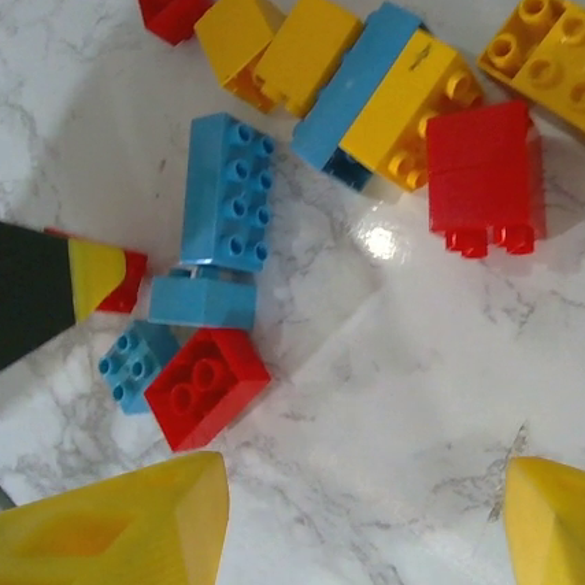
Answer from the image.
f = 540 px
**Question:** If the camera image were flipped horizontally, on which side of the yellow brick located at (428, 84) would the blue brick located at (228, 214) appear, right or left?
**Answer:** right

**Question:** If a robot told to pick up whichever of the blue brick located at (228, 214) or the yellow brick located at (428, 84) is on the left grabbed the wrong one, which did it grab?
**Answer:** the yellow brick

**Question:** Counting pixel rows from the top of the image, which of the blue brick located at (228, 214) or the yellow brick located at (428, 84) has the lower row index?
**Answer:** the yellow brick

